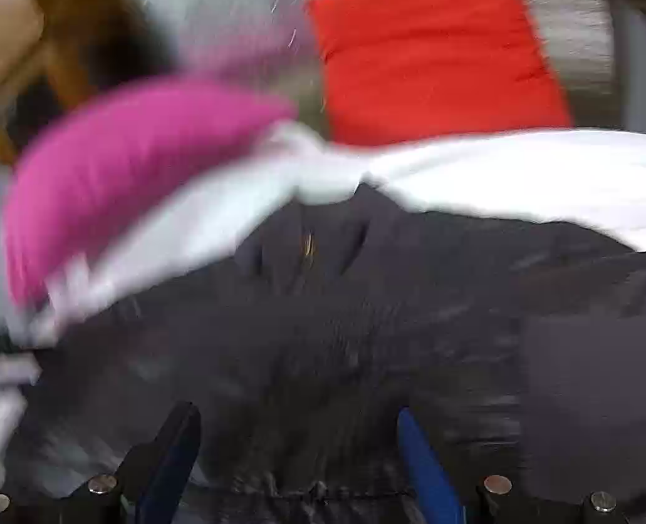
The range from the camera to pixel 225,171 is 44 centimeters.
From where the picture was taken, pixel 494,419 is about 16 centimeters away.
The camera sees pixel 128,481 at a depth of 7 centimeters.
